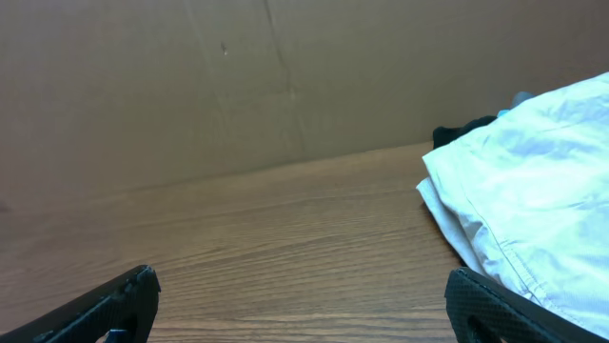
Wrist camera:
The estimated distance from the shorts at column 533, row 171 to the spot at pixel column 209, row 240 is 0.42 meters.
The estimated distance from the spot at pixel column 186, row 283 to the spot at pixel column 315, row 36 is 0.46 meters.
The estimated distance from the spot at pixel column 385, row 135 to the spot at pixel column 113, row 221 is 0.58 meters.
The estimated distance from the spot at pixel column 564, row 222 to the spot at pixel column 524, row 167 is 0.09 meters.
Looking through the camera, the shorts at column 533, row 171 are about 0.31 meters away.
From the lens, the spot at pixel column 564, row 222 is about 0.25 meters away.
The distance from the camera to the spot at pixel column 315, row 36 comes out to 0.56 meters.
